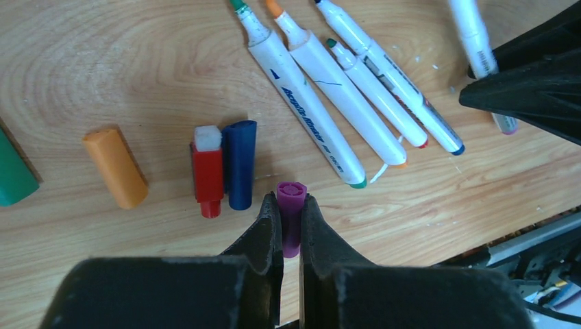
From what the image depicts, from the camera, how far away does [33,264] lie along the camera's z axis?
123 mm

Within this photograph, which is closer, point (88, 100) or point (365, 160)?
point (88, 100)

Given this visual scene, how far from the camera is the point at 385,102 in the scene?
0.15 m

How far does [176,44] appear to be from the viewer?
0.359ft

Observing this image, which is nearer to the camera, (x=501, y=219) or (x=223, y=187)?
(x=223, y=187)

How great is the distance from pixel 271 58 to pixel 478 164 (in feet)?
0.57

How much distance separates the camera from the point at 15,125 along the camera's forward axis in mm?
101

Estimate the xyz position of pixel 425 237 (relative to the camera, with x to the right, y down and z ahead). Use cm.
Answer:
(9.8, 5.3, 22.3)

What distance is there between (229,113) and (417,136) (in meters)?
0.10

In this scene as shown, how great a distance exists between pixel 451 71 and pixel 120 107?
0.543 ft

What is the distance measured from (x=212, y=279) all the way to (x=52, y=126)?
110mm

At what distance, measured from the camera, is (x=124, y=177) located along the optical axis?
0.12 m

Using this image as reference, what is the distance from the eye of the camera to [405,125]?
15.8 cm

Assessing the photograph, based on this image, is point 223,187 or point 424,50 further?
point 424,50

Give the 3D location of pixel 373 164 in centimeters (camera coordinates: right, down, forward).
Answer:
(4.5, -0.2, 17.2)

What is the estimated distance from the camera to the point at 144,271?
0.03 m

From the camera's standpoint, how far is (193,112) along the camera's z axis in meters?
0.12

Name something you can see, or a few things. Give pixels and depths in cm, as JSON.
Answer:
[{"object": "loose blue cap", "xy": [240, 161], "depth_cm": 12.9}, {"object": "pale wood-grain table", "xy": [102, 55], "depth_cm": 10.2}, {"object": "green cap", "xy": [10, 177], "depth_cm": 10.0}, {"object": "stubby purple plastic cap", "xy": [291, 197], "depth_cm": 12.1}, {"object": "red cap", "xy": [208, 175], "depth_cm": 12.2}, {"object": "orange cap", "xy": [115, 168], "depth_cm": 11.1}]
